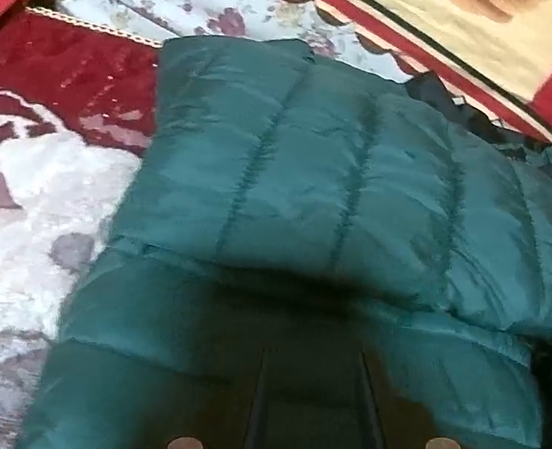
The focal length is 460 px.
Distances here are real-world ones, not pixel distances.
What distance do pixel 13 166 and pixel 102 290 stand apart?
0.139m

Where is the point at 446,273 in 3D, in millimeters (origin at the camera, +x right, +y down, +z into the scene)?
(74, 21, 190)

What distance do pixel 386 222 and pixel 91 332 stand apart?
12.9 cm

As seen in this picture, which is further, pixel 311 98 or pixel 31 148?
pixel 31 148

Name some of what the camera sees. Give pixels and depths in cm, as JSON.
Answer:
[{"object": "green quilted puffer jacket", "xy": [353, 184], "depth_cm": 20.8}]

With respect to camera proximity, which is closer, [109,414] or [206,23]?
[109,414]

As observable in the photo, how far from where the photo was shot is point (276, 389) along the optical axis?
0.516 feet

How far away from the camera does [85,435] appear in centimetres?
13.2

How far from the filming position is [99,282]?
0.566 ft

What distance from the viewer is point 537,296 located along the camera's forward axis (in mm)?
190

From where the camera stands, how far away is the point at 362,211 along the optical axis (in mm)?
199

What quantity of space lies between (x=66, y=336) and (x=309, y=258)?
100 mm

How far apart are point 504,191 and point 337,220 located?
0.107 metres

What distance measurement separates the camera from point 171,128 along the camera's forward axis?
21.1cm

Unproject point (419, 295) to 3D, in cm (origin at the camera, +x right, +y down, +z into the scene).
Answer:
(6.1, 3.0, 18.8)

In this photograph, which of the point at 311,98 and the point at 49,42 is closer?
the point at 311,98

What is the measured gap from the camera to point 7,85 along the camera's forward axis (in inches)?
12.00

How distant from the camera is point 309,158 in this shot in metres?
0.212
